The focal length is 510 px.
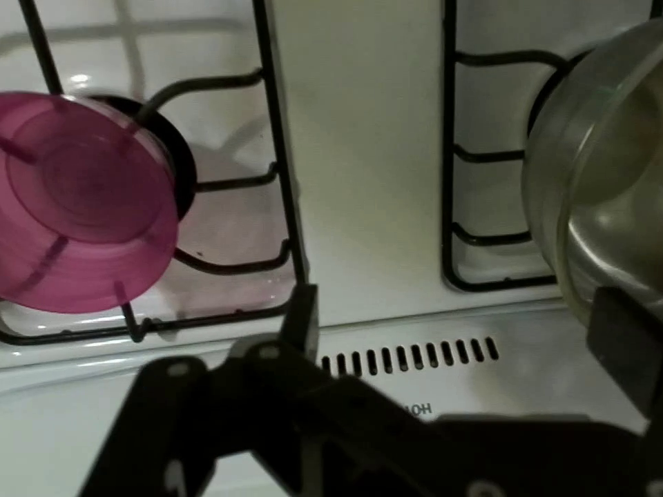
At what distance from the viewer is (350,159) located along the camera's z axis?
1.118 feet

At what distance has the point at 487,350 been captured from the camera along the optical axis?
1.243ft

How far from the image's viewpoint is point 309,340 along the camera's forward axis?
0.135 metres

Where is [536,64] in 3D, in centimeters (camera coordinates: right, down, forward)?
(13.1, -11.8, 31.8)

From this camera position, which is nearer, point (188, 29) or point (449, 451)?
point (449, 451)

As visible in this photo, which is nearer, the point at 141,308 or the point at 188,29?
the point at 188,29

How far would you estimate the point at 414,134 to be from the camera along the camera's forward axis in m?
0.335

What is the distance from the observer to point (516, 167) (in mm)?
349

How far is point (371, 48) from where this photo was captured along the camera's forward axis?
0.310 m

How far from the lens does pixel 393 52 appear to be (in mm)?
312

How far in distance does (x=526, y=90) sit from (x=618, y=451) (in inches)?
11.37

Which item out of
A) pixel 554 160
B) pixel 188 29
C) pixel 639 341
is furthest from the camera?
pixel 188 29

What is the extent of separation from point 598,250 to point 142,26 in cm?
31.8

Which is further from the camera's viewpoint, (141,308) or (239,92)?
(141,308)

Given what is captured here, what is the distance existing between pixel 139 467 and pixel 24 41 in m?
0.311

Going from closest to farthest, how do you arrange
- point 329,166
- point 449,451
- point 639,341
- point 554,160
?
point 449,451 → point 639,341 → point 554,160 → point 329,166

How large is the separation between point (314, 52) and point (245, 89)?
4.9cm

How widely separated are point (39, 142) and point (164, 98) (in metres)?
0.073

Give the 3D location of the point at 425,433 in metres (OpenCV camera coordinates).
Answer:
(0.015, 0.030, 0.081)

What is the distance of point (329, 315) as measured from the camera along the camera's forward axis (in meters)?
0.397

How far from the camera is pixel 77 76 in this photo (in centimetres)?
31.7

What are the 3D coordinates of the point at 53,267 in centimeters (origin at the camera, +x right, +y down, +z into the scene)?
(-16.6, 1.1, 31.3)

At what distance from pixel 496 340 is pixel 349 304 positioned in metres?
0.117
